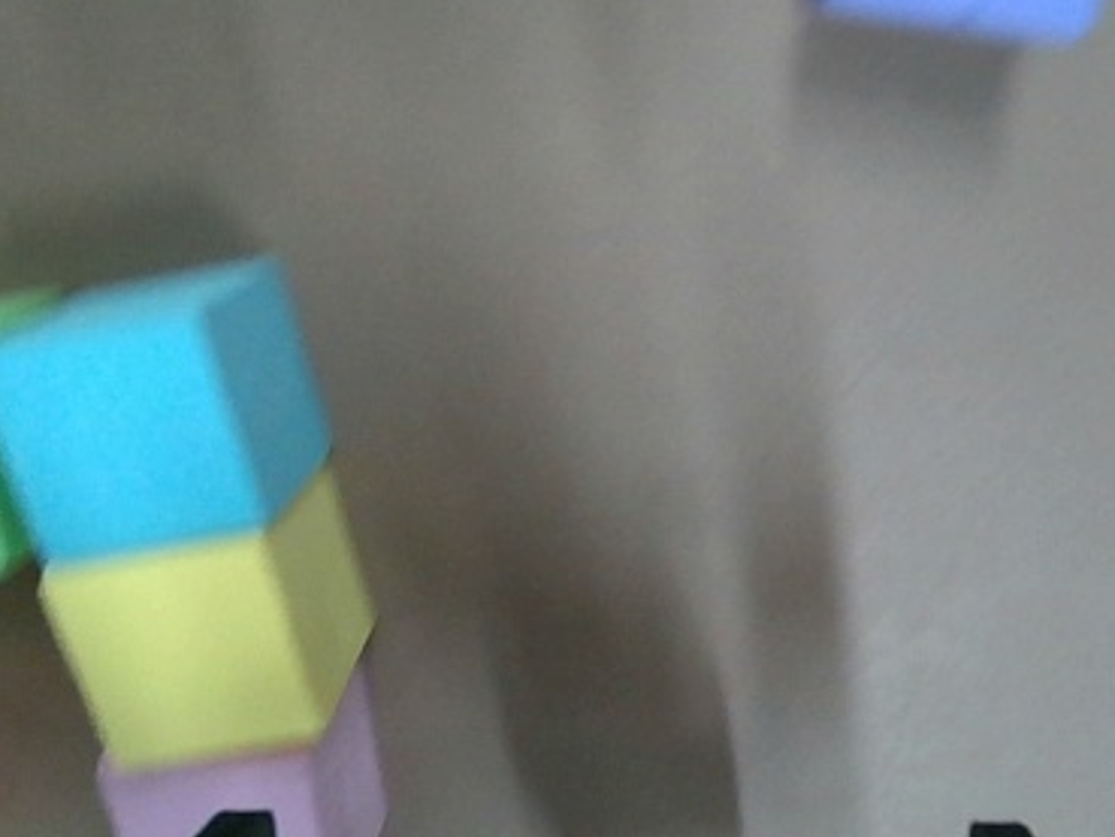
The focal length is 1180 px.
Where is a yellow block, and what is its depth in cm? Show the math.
Pixel: (216, 651)
Endpoints: (84, 689), (362, 588)
Apparent size = √((362 - 84)² + (689 - 588)²) = 296 px
Actual size ≈ 8.0 cm
Depth = focal length · actual size / apparent size = 1180 · 8.0 / 296 = 31.9 cm
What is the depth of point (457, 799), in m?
0.393
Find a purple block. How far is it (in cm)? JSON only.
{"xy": [321, 790], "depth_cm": 33.3}
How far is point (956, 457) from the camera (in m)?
0.359
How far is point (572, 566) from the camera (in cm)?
36.6
